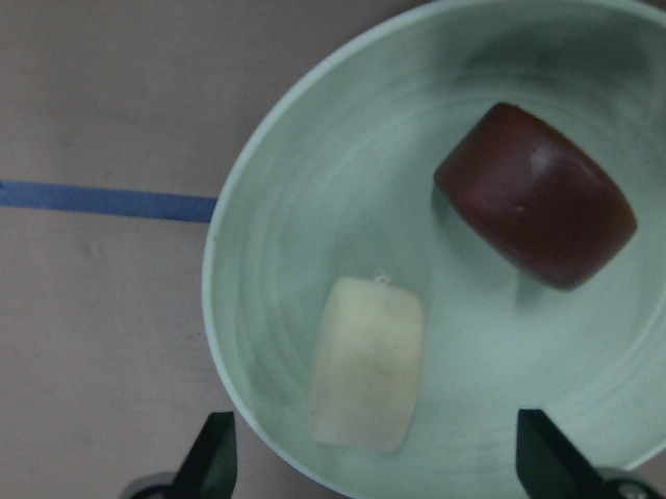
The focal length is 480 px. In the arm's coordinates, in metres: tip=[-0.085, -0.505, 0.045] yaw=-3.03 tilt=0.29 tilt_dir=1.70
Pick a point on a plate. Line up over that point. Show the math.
Plate: pixel (329, 197)
Spot straight below the gripper: (373, 423)
Gap right in the picture ~ -0.014 m
Gap up in the picture ~ 0.068 m
Picture right, in the arm's axes = (cos(yaw), sin(yaw)) = (cos(-3.03), sin(-3.03)) = (-0.994, -0.111)
Picture up, in the arm's axes = (-sin(yaw), cos(yaw)) = (0.111, -0.994)
Move = gap right * picture right + gap up * picture up = -0.014 * (-0.994, -0.111) + 0.068 * (0.111, -0.994) = (0.021, -0.066) m
New position = tip + move = (-0.085, -0.505) + (0.021, -0.066) = (-0.064, -0.571) m
Distance to move = sqrt(0.021**2 + (-0.066)**2) = 0.069 m
Lined up before the move (within 0.02 m)? 0.069 >= 0.02, so no
